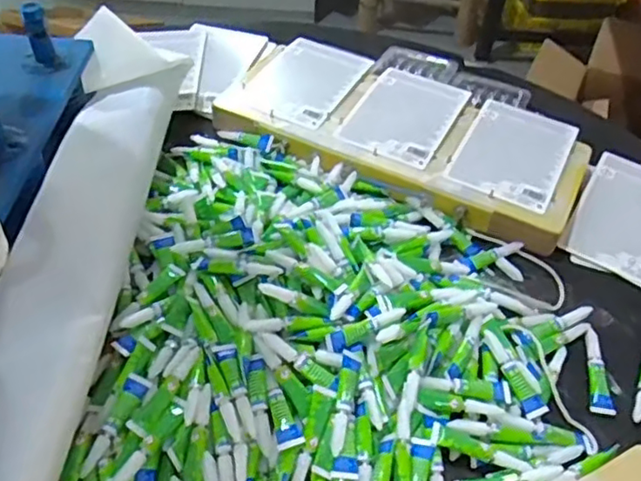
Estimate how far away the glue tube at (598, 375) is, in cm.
57.3
